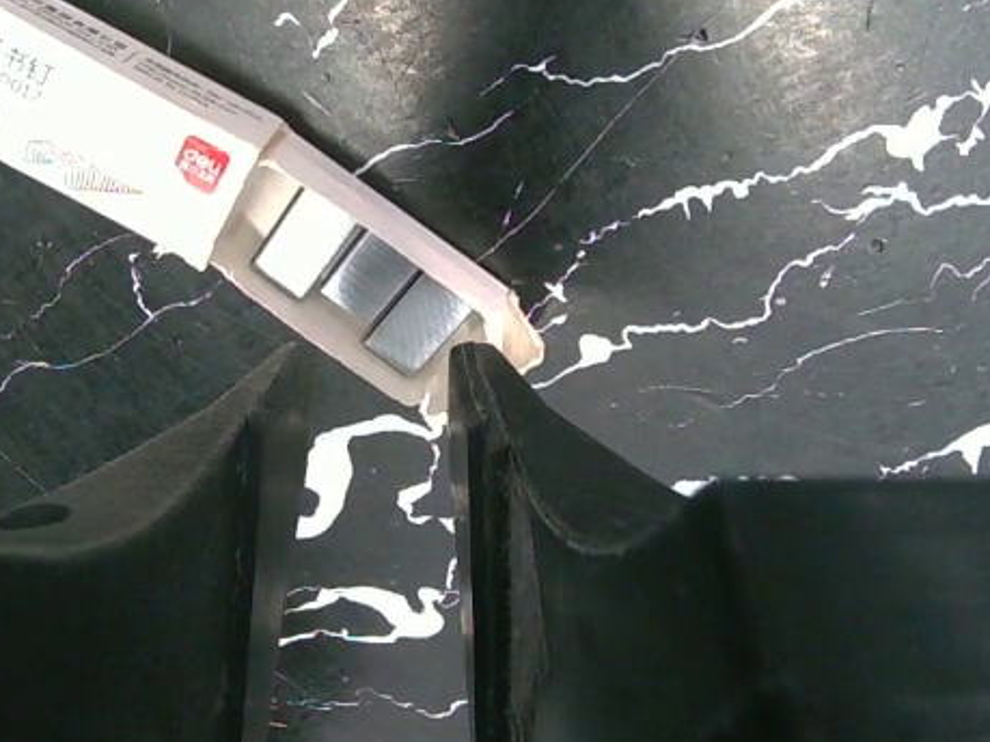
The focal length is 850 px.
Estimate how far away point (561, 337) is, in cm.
17.3
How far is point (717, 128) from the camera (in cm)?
14.9
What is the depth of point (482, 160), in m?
0.160
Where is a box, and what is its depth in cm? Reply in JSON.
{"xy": [83, 108], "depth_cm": 14.6}
